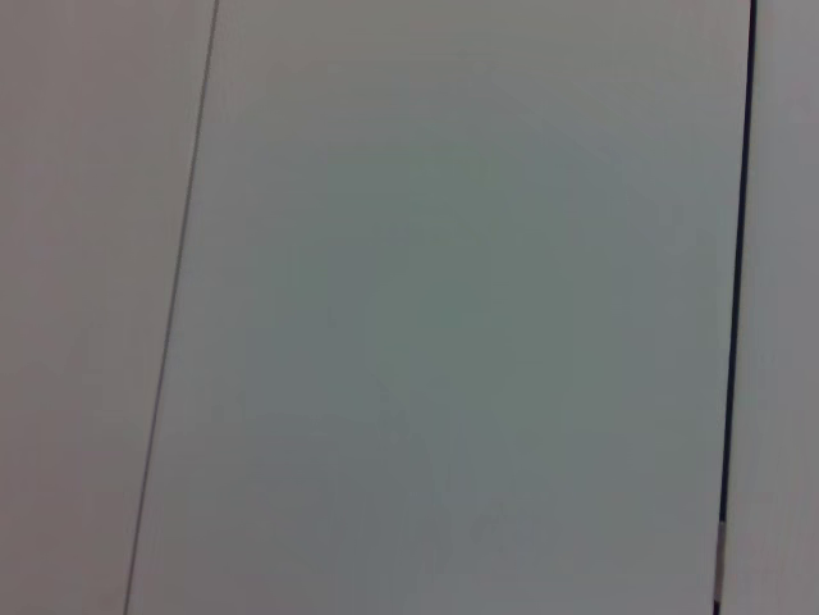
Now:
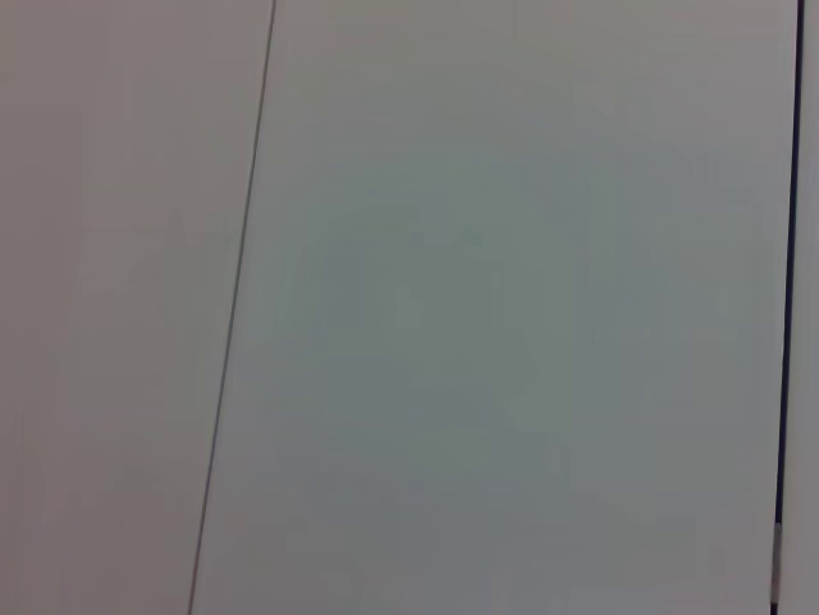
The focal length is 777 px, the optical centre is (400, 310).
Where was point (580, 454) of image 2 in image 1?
[525, 453]
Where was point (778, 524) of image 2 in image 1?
[722, 522]
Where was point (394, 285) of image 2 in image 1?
[340, 277]
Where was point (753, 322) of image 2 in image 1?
[700, 320]
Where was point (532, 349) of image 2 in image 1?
[479, 345]
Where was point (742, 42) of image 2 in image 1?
[695, 34]
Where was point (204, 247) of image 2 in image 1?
[142, 236]
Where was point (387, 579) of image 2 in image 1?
[328, 582]
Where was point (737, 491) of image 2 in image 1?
[682, 492]
